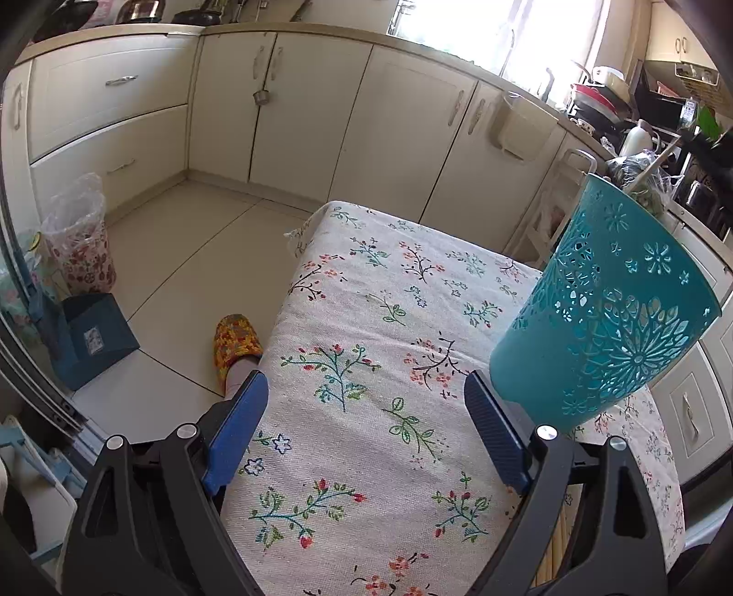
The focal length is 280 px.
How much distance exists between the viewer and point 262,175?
3.417 feet

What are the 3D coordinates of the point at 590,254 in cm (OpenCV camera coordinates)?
(12.1, -2.4, 11.5)

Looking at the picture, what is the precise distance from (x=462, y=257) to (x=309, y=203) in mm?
916

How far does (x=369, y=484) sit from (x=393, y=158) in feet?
3.26

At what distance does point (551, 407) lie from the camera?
5.72 inches

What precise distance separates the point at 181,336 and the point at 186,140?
96.2 cm

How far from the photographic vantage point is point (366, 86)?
0.76 m

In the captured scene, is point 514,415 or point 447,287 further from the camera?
point 447,287

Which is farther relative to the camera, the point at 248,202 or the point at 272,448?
the point at 248,202

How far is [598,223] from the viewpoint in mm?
107

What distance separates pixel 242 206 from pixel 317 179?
0.34 meters

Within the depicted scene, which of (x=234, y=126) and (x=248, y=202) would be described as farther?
(x=248, y=202)

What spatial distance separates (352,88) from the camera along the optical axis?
0.77 m

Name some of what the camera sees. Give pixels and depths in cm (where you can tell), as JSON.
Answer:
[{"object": "blue box", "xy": [92, 339]}, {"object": "chopstick", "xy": [660, 157]}, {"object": "floral tablecloth", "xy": [367, 284], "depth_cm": 22.5}, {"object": "patterned slipper", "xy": [236, 342], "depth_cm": 52.7}, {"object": "lined bin", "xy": [80, 243]}, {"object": "teal perforated utensil holder", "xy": [609, 317]}]

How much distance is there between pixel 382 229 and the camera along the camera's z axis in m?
0.30

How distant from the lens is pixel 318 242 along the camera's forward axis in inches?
9.81

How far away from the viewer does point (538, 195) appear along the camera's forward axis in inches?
34.22

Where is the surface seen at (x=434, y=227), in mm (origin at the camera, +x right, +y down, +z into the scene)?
(273, -279, 1052)
